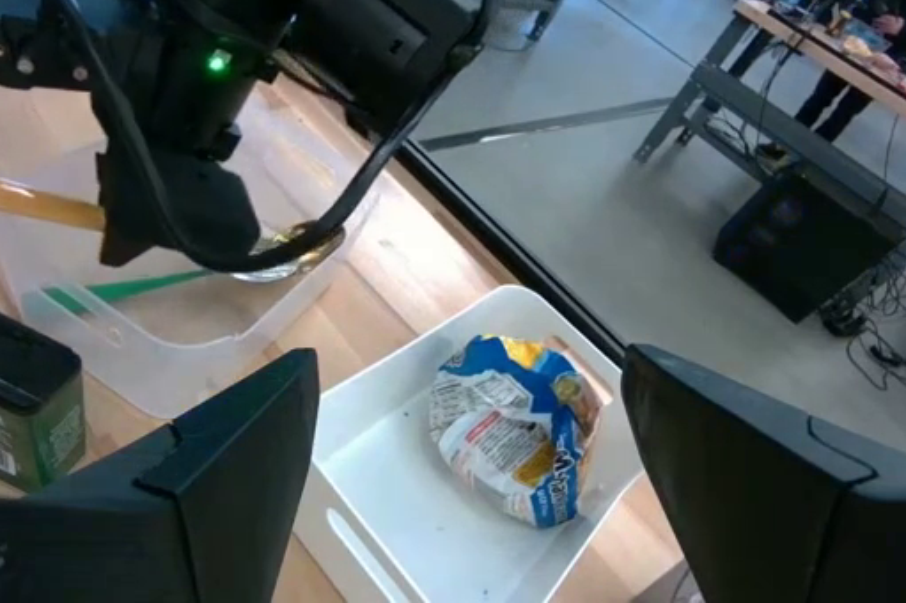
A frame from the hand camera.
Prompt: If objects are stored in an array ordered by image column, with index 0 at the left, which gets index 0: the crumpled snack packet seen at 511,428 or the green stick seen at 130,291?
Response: the green stick

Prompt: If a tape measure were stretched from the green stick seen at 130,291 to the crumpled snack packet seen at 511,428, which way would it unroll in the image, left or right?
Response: right

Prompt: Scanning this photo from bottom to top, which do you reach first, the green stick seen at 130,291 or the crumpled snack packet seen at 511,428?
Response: the crumpled snack packet

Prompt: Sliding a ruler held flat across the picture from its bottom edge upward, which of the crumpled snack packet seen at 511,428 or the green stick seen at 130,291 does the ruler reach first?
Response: the crumpled snack packet

